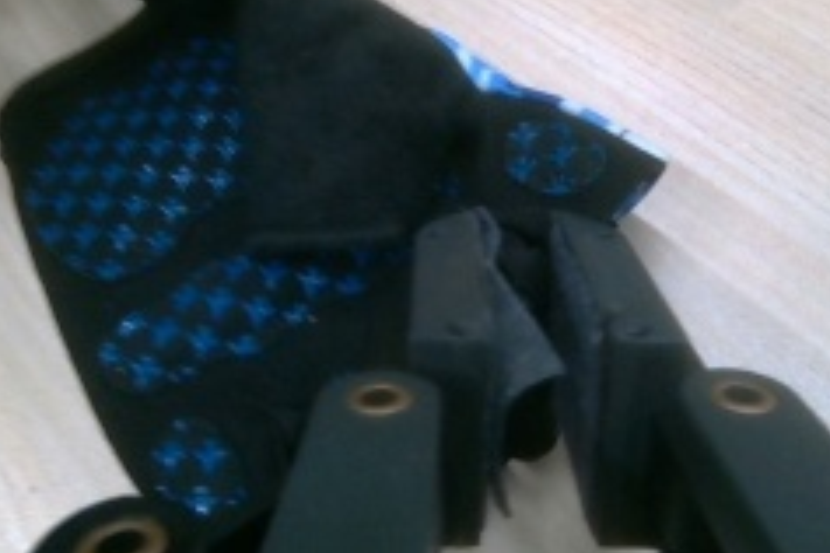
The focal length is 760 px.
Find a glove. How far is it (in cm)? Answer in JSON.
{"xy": [236, 152], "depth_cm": 12.7}
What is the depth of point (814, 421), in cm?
6.3
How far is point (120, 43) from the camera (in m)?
0.151
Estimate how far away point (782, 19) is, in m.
0.137
